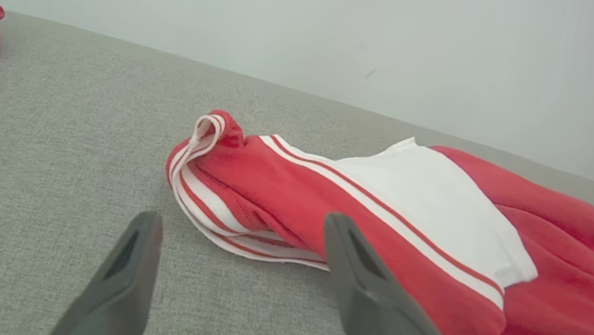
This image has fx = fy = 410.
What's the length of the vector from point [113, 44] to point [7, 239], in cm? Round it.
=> 27 cm
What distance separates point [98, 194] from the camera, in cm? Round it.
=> 21 cm
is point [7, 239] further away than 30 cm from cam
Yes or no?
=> No
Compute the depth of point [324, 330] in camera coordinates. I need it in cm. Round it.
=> 20 cm
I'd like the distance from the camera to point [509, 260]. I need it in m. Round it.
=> 0.24 m
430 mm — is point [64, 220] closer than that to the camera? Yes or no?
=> Yes
